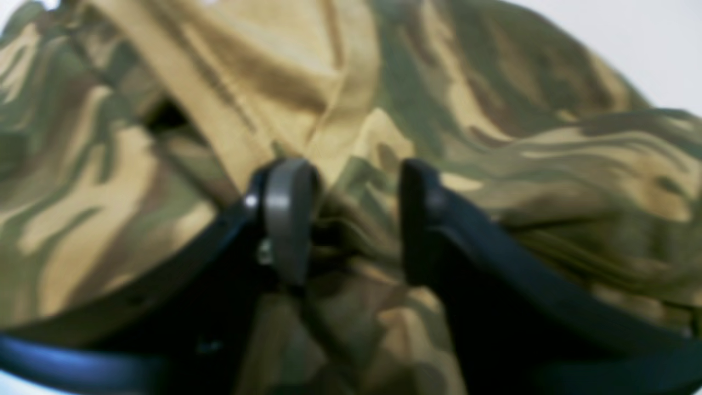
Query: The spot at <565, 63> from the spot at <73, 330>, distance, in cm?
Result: I'd say 19.1 cm.
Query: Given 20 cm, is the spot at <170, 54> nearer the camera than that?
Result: yes
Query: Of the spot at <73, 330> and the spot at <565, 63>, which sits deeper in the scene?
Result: That's the spot at <565, 63>.
